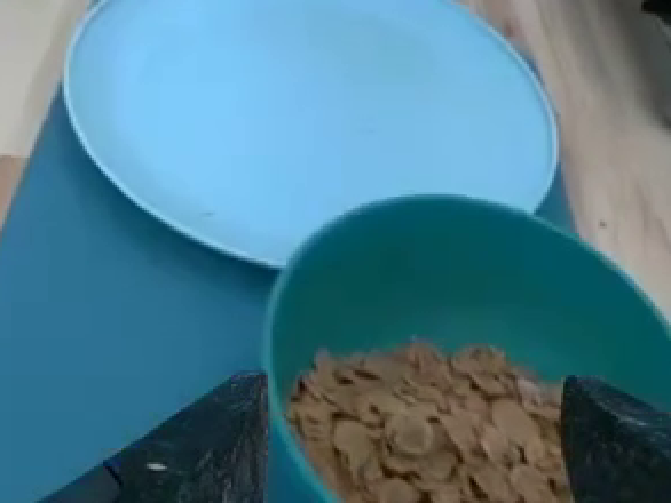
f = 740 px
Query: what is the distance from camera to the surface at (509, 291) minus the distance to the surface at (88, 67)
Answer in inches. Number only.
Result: -3.7
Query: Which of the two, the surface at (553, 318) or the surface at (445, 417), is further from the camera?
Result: surface at (553, 318)
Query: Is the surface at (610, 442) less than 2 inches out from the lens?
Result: No.
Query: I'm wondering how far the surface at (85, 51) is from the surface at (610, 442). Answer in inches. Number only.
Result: 15.1
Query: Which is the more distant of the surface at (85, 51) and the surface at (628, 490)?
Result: surface at (85, 51)
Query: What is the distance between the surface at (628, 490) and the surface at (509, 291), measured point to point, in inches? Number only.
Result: 8.9
